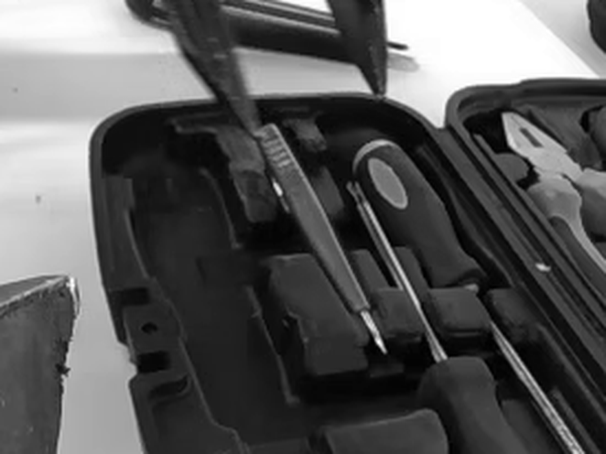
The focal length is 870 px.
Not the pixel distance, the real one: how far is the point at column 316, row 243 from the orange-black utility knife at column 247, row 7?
Straight line: 0.201 m.
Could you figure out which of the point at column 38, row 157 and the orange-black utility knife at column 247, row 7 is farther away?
The orange-black utility knife at column 247, row 7 lies farther out.
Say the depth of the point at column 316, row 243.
It's about 0.298 m away.
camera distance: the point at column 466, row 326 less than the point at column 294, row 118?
yes
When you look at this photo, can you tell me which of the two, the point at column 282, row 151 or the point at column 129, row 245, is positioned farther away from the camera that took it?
The point at column 282, row 151 is the more distant one.
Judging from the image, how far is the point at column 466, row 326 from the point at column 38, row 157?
Just about 0.186 m.
